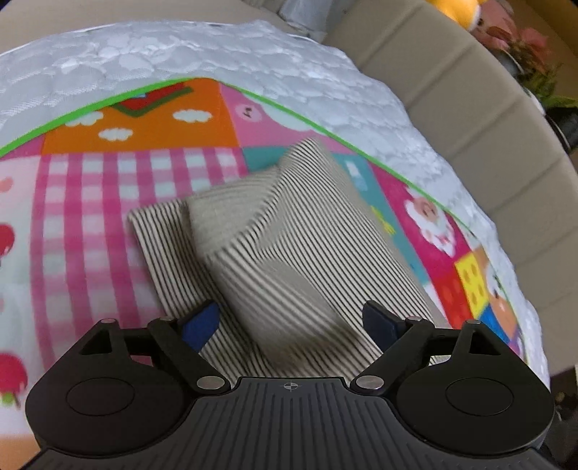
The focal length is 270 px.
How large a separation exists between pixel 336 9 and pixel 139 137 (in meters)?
1.495

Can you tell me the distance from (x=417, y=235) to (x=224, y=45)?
0.442m

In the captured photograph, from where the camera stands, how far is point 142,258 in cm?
16.2

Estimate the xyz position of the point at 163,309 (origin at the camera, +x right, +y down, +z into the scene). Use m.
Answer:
(-0.079, 0.044, 0.151)

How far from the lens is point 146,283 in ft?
0.510

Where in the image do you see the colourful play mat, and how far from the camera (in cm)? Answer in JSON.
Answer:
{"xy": [108, 202], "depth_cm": 16.4}

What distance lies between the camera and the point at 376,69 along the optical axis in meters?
0.656

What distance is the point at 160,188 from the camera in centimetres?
19.5

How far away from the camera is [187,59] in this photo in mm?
297

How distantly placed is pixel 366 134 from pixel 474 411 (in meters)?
0.457

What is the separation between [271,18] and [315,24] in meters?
0.243

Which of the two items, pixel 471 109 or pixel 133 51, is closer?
pixel 133 51

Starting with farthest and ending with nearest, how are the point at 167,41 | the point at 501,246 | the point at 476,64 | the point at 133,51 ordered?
the point at 501,246 > the point at 476,64 > the point at 167,41 > the point at 133,51

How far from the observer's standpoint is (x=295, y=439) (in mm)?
44

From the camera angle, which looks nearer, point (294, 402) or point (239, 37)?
point (294, 402)

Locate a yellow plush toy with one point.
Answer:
[455, 11]

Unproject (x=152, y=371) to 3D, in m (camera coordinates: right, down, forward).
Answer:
(-0.038, 0.036, 0.061)

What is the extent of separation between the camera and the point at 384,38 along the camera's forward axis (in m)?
0.594

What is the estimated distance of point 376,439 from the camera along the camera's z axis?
4.2 cm
